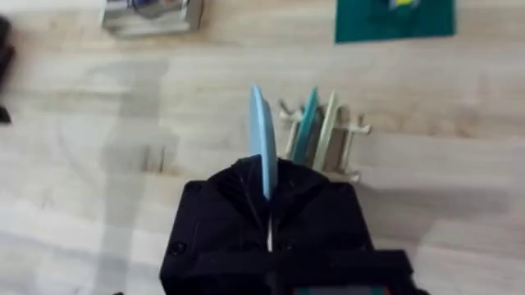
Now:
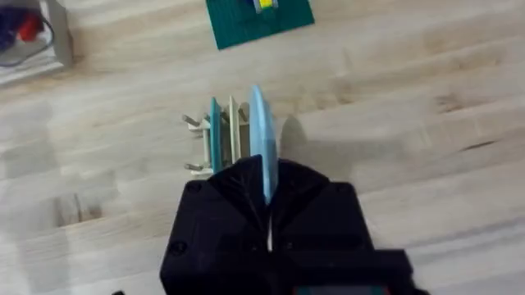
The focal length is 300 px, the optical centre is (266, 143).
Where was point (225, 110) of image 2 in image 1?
[323, 106]
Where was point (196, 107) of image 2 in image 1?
[294, 96]
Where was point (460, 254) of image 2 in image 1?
out of view
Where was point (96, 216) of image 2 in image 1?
[174, 172]
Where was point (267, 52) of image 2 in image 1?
[386, 58]
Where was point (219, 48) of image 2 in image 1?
[336, 42]
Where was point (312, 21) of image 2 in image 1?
[451, 32]
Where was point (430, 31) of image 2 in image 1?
out of view
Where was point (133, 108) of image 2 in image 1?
[235, 82]
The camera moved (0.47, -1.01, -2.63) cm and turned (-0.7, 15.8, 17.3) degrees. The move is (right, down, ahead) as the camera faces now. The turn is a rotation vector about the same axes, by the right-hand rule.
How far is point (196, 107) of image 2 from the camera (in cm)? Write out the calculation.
Same point in image 1: (294, 96)
Lens distortion: small
With the camera's turn undone = (294, 96) rotated by (0.7, -15.8, -17.3) degrees = (196, 98)
Parallax in y = 98 - 107 = -9 px, too small to triangulate
Depth by eye ≈ 47.5 cm
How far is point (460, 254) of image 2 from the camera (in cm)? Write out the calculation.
Same point in image 1: out of view, so can't triangulate
Depth by eye ≈ 41.7 cm
